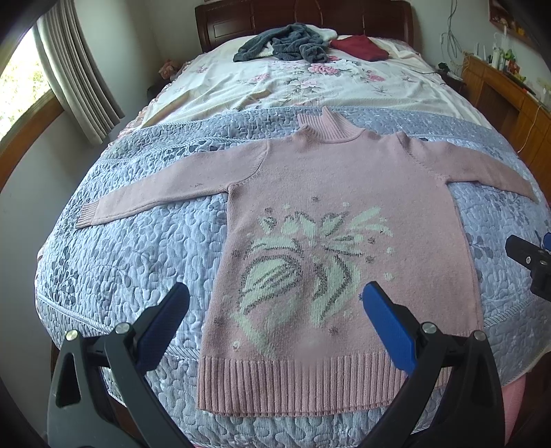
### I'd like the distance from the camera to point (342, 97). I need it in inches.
~23.0 in

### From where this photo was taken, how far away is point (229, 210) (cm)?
~36.6 cm

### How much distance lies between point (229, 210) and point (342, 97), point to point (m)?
~0.549 m

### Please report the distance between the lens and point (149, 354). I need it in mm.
~63 mm

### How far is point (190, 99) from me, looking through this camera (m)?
~0.717 m

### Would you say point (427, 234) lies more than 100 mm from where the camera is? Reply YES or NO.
YES

